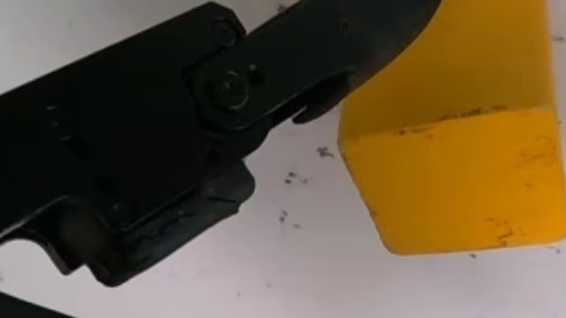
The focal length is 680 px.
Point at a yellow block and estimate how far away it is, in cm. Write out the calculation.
Location: (459, 135)
Opposite edges: (339, 126), (555, 103)
Apparent size = √((555 − 339)² + (126 − 103)²) = 217 px
Physical size ≈ 4.5 cm
Distance = focal length × physical size / apparent size = 680 × 4.5 / 217 = 14.1 cm
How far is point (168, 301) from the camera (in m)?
0.32
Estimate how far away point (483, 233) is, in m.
0.17
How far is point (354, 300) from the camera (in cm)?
29.9
